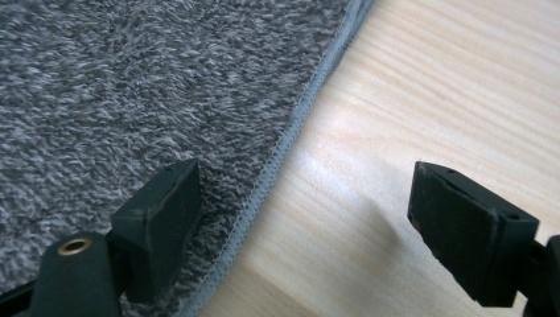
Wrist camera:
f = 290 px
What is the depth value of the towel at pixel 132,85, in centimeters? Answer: 10.9 cm
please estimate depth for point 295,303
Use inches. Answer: 3.9 in
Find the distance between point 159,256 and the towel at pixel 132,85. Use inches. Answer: 2.9 in
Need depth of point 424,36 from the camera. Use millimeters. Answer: 154 mm
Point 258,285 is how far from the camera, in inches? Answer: 3.9 in
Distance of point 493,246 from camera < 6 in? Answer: yes
